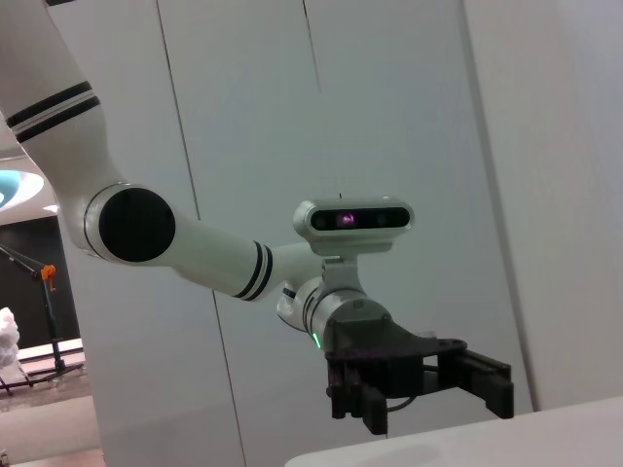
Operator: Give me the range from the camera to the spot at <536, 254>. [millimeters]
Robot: 1303
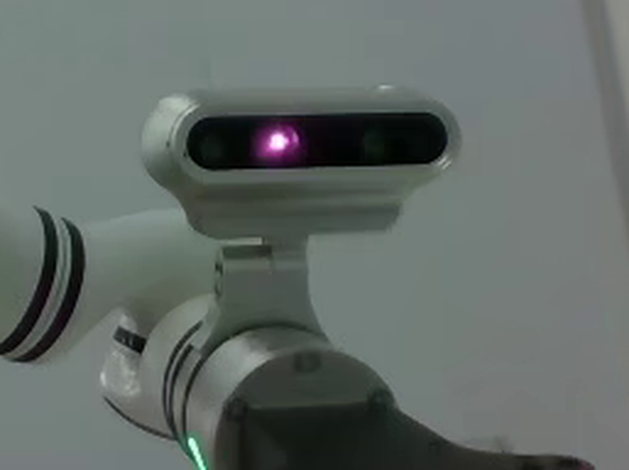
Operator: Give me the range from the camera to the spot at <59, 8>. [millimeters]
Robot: 1473
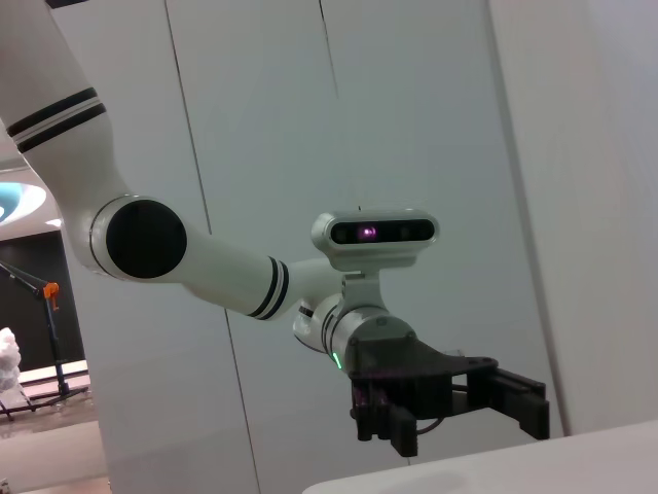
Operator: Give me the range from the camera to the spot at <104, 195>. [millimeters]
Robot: 578
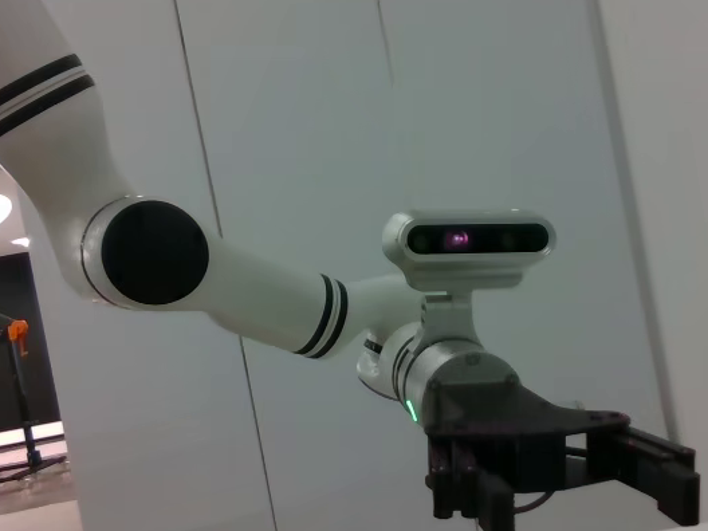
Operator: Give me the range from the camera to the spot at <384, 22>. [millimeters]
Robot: 1488
